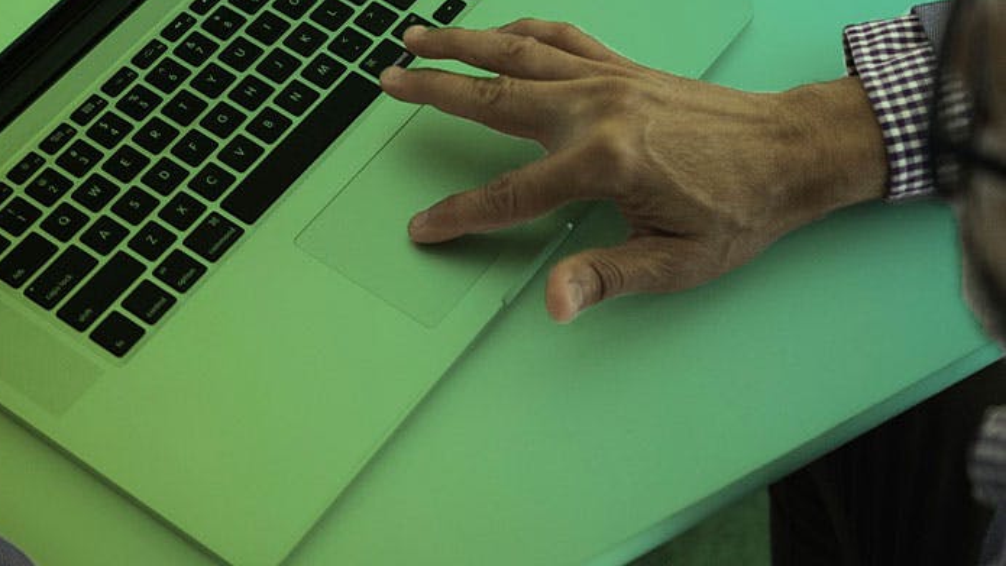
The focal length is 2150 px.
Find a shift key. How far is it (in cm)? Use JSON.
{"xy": [102, 291], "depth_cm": 97.2}
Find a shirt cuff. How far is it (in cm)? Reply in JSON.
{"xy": [898, 96], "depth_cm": 102.0}
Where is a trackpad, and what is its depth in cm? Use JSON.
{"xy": [407, 193], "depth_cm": 101.0}
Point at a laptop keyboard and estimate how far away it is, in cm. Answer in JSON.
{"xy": [222, 110], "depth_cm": 102.9}
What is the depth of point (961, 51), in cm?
76.0
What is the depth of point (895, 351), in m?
0.975
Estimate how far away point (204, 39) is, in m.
1.054
